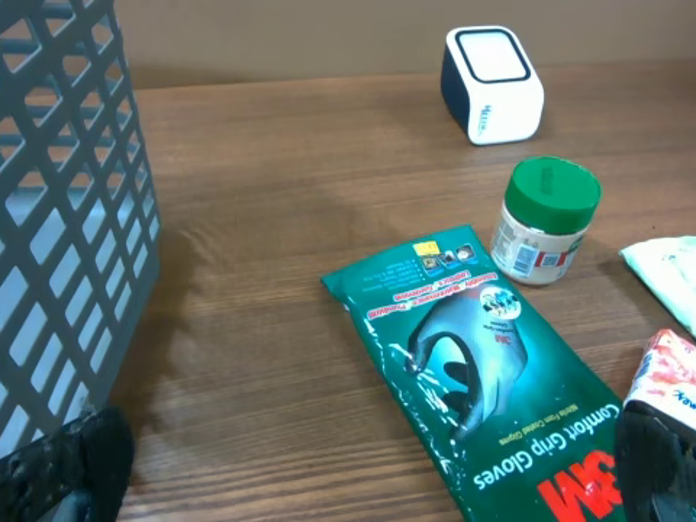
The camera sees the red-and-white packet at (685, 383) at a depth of 293 mm.
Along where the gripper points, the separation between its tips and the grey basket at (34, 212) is 111 mm.
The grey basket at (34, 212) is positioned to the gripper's left.
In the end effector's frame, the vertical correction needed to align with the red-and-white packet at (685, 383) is 125 mm down.
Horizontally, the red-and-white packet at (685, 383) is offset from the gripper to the right.
